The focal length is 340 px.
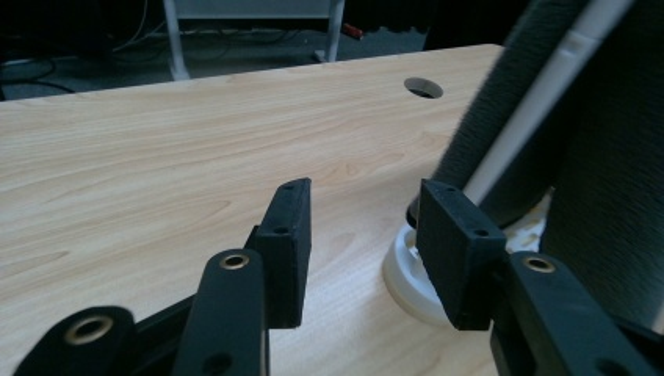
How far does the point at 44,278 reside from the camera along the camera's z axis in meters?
0.188

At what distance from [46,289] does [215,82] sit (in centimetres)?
24.0

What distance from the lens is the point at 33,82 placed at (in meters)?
1.296

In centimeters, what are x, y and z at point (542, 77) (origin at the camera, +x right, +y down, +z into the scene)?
(6.9, -3.6, 11.1)

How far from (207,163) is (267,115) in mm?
86

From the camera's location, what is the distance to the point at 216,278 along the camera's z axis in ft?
0.206

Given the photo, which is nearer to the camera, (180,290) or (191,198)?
(180,290)

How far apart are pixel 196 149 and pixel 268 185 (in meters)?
0.070

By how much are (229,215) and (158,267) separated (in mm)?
55

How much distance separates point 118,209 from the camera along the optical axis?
227mm

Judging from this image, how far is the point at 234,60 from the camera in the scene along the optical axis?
167.0 centimetres

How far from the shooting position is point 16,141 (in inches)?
9.96

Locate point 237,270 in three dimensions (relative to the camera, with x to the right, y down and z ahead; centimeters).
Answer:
(-1.8, 1.6, 6.5)

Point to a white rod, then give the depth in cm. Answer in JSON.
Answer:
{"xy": [541, 94], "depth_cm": 11.2}

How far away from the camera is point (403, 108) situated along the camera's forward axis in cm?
37.6

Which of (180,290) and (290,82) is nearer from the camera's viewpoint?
(180,290)

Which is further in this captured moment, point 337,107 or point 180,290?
point 337,107

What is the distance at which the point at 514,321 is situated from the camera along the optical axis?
65mm
